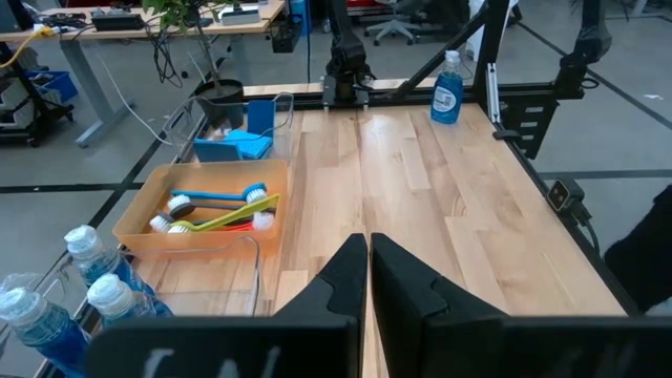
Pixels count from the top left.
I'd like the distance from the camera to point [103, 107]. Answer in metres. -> 2.62 m
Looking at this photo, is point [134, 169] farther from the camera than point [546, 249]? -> yes
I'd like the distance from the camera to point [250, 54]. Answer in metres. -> 3.69 m
